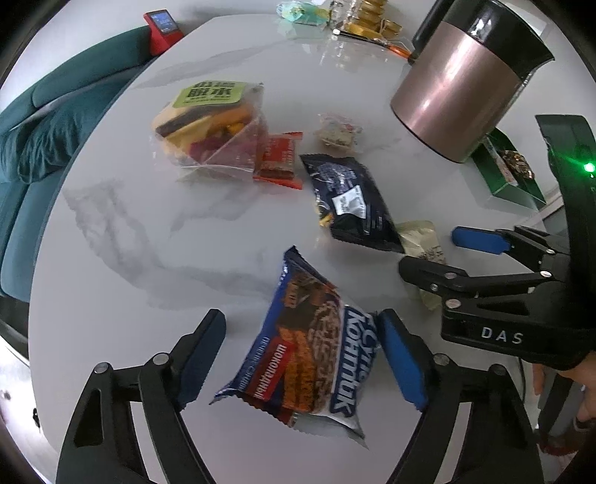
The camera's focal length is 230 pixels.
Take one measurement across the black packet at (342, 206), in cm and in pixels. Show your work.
Actual size ~ 4.5 cm
Opposite edges: (319, 216), (379, 192)
Size in the image = sqrt((379 - 319)**2 + (216 - 192)**2) = 65 px
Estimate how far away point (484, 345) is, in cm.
7.1
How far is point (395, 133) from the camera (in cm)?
22.6
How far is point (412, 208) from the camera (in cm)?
18.1
